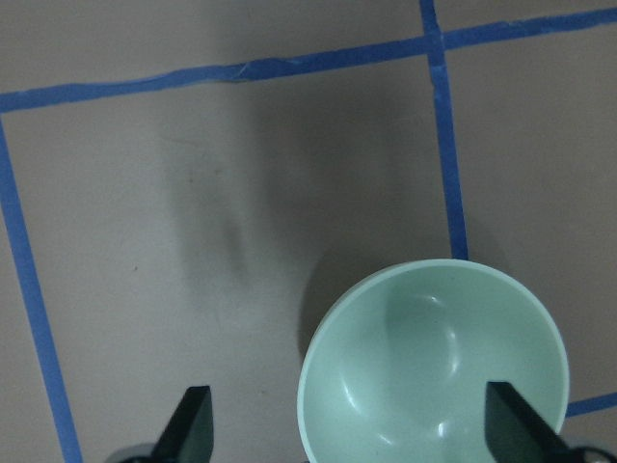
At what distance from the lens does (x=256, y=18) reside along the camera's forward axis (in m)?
0.238

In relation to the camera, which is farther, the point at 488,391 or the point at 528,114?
the point at 528,114

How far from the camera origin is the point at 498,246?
269 mm

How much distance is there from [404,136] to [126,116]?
0.498ft

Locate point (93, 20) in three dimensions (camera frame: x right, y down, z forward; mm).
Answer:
(-112, -109, 229)

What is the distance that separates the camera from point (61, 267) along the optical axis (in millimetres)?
243

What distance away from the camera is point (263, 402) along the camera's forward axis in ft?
0.868

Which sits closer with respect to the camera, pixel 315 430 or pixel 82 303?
pixel 315 430

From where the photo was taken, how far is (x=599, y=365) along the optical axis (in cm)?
28.7

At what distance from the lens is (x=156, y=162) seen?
24.1cm

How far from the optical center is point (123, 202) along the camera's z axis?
242 millimetres

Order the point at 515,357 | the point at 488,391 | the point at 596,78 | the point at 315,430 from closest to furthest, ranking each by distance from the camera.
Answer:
the point at 488,391 < the point at 315,430 < the point at 515,357 < the point at 596,78

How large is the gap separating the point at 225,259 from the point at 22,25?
0.158 m

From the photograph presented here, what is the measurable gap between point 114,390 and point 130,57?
0.601 ft

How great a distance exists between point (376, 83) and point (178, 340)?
0.598 feet

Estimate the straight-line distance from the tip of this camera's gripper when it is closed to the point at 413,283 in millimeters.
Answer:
100

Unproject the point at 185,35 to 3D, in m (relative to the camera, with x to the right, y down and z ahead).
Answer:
(-0.066, -0.104, 0.235)

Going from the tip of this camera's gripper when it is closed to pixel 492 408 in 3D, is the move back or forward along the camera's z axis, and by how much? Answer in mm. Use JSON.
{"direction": "back", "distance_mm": 20}

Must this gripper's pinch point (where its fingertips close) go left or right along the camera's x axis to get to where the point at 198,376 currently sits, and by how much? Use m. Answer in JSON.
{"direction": "left", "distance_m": 0.078}

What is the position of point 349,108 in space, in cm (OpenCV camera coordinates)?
(2.1, -6.9, 24.8)

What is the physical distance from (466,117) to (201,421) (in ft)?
0.696

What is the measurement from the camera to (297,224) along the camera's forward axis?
254 millimetres

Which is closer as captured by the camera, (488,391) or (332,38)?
(488,391)

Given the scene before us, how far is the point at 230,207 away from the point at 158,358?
0.095 meters

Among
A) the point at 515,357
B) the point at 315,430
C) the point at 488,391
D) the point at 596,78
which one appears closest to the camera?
the point at 488,391

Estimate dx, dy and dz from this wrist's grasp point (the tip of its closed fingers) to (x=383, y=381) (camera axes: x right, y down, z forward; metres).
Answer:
(0.030, 0.029, 0.101)

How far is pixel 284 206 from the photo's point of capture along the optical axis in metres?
0.252
